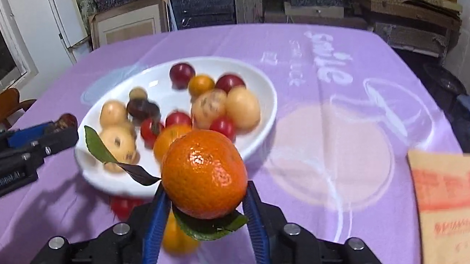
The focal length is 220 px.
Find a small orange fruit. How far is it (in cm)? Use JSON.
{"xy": [204, 172], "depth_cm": 9.7}
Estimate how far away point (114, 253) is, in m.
0.061
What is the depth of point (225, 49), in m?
0.454
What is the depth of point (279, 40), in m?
0.448
